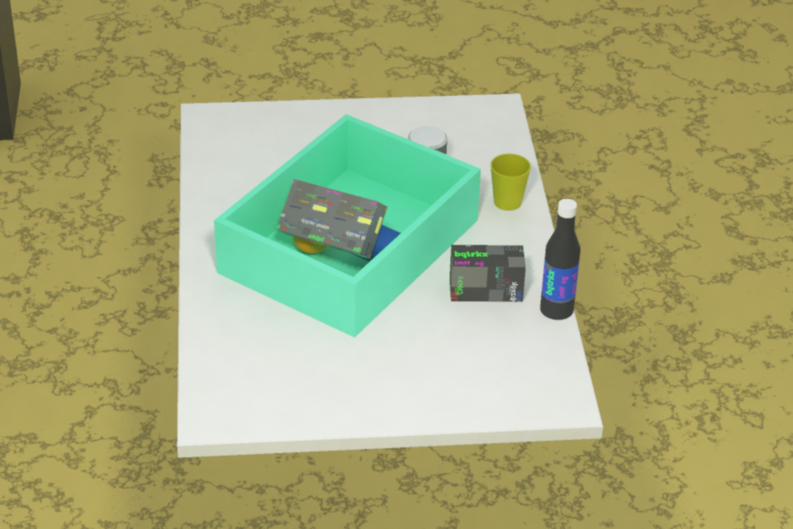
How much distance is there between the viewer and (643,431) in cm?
392.1

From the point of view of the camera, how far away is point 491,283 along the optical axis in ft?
10.260

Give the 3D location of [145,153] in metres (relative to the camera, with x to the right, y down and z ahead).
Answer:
(-0.654, -0.290, 4.676)

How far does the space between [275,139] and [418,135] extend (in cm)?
32.5

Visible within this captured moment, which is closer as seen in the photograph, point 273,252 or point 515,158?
point 273,252

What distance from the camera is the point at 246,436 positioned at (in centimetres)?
288.3

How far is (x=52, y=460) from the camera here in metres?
3.812

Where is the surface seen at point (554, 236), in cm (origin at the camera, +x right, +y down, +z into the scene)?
(26.8, -4.7, 303.1)

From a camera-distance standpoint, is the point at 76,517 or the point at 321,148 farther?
the point at 76,517

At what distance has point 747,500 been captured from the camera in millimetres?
3769

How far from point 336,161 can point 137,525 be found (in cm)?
88.7

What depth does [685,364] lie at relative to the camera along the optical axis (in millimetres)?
4094

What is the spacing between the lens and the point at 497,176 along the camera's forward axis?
3307 mm

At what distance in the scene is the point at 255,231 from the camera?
127.28 inches

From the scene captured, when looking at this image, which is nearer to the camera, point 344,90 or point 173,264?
point 173,264

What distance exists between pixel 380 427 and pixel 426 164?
2.004ft

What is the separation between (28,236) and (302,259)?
1.543m

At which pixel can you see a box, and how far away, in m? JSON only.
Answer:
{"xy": [332, 218], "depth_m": 3.125}
